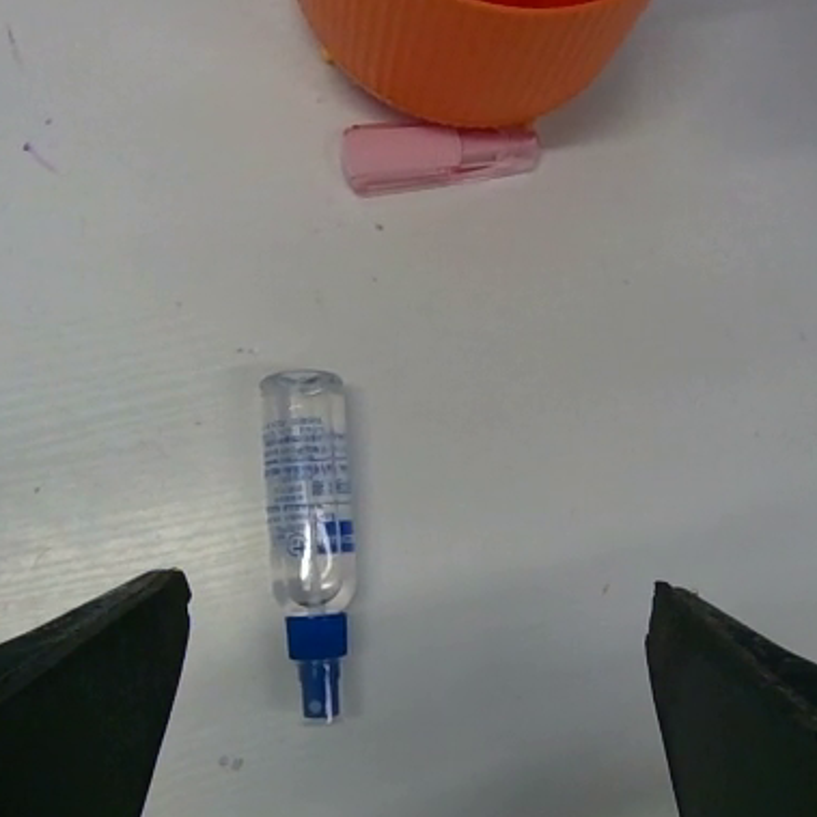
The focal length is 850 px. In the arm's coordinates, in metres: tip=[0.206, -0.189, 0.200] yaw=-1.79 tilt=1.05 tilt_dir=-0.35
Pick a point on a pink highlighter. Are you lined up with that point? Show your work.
Pink highlighter: pixel (386, 156)
Where the gripper would land if it went straight down: (332, 614)
Error right in the image ~ 0.016 m
Error up in the image ~ 0.186 m
Image right, in the arm's axes = (cos(yaw), sin(yaw)) = (cos(-1.79), sin(-1.79)) = (-0.217, -0.976)
Image up, in the arm's axes = (-sin(yaw), cos(yaw)) = (0.976, -0.217)
Move = error right * image right + error up * image up = 0.016 * (-0.217, -0.976) + 0.186 * (0.976, -0.217) = (0.178, -0.056) m
Target = tip + move = (0.206, -0.189) + (0.178, -0.056) = (0.384, -0.245) m
Length of the move = sqrt(0.178**2 + (-0.056)**2) = 0.187 m
Lined up (within 0.02 m)? 0.187 >= 0.02, so no
